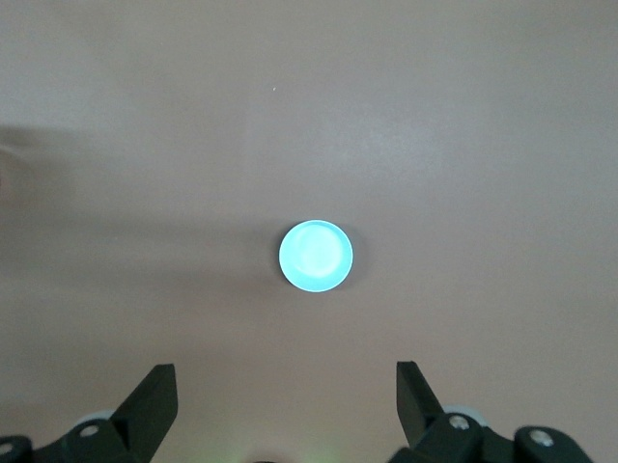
distance from camera to the spot at pixel (41, 123): 62.6 cm.
the spot at pixel (214, 48) ↔ the spot at pixel (496, 397) distance: 79.4 cm.
distance from camera to the spot at pixel (145, 371): 69.0 cm.
the spot at pixel (218, 394) distance from lens: 69.5 cm.
depth reading for the spot at pixel (203, 431): 70.8 cm.
the spot at pixel (214, 48) depth: 60.5 cm.
the spot at pixel (496, 397) observed depth: 69.0 cm.
